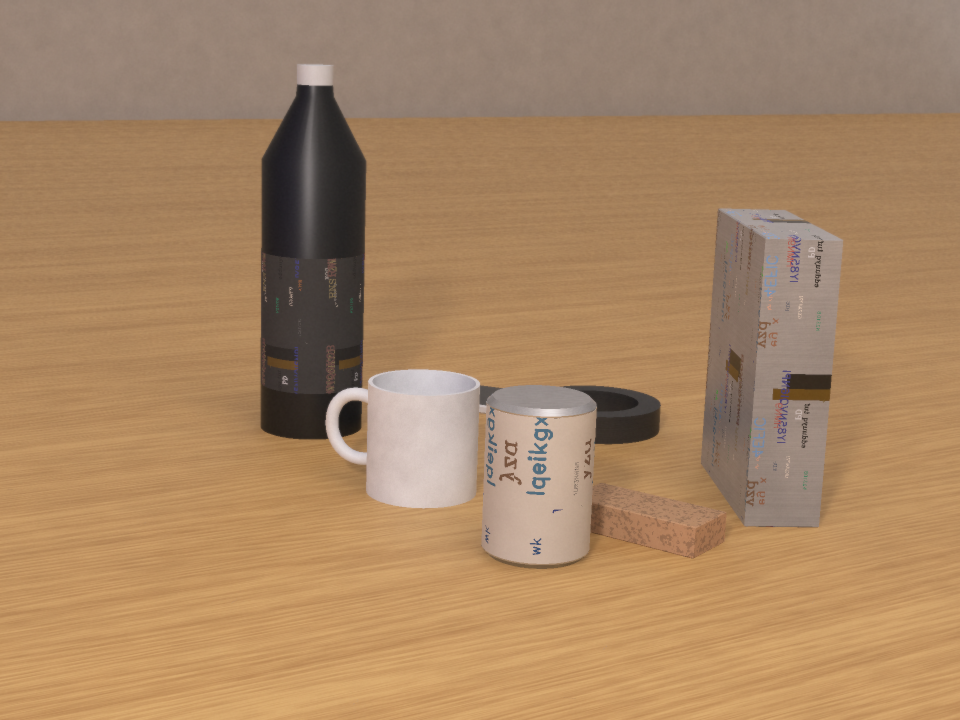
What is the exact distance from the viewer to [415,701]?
0.85 metres

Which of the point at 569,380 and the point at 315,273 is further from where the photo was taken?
the point at 569,380

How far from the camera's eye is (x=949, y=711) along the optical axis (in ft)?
2.83

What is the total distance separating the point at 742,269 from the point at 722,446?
0.15 meters

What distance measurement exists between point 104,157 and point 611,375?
2.21 m

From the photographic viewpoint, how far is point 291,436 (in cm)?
135.1

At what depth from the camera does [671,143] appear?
445.1 centimetres

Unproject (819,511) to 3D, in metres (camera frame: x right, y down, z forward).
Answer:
(0.248, 0.111, 1.162)

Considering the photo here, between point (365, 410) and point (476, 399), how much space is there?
282 mm

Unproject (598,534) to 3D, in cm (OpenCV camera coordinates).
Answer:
(8.4, 12.4, 113.3)

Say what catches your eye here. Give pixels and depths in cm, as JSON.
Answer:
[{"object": "can", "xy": [538, 476], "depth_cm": 104.2}]

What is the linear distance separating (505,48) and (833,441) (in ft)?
13.02

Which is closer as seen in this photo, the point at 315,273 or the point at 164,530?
the point at 164,530

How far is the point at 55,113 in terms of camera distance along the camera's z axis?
4.49 meters

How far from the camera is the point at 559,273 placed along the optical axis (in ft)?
7.32

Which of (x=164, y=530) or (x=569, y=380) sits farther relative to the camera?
(x=569, y=380)

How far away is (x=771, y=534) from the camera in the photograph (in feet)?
3.76

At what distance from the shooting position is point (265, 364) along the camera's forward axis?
53.38 inches
